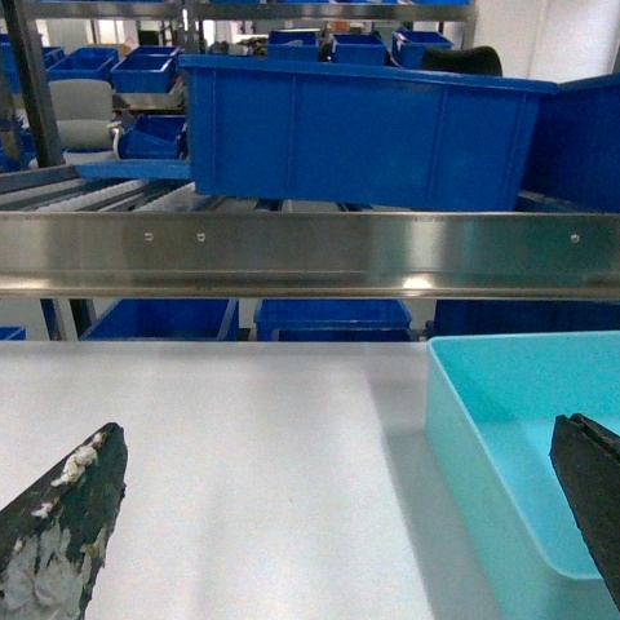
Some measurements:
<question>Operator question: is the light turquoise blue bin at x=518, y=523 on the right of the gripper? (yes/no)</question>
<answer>yes</answer>
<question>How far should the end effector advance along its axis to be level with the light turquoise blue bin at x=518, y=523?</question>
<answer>Something like 12.4 cm.</answer>
